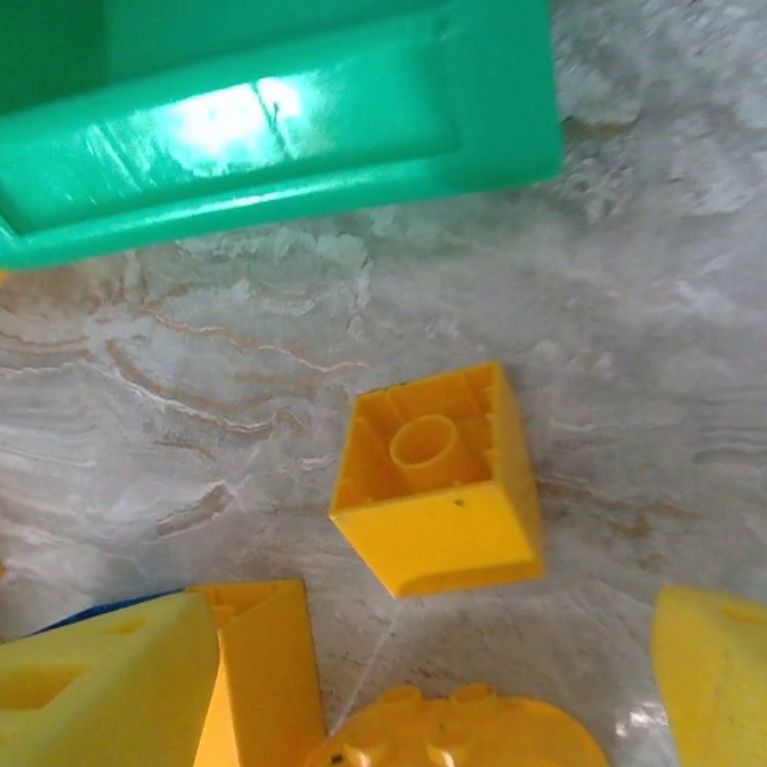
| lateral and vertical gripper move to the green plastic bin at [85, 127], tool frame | left: 5.9 cm, then up: 6.7 cm |
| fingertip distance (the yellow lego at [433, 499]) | 1.9 cm |
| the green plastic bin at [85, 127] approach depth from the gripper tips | 4.5 cm |
